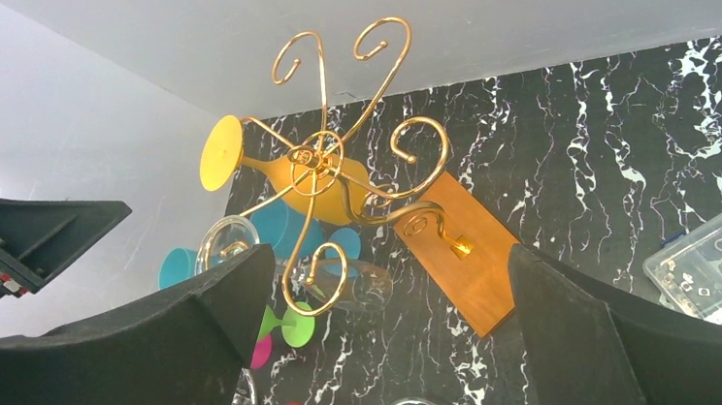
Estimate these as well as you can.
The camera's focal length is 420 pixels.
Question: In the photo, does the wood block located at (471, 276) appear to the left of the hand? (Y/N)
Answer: N.

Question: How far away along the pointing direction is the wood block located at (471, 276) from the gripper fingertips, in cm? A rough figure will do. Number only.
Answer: 20

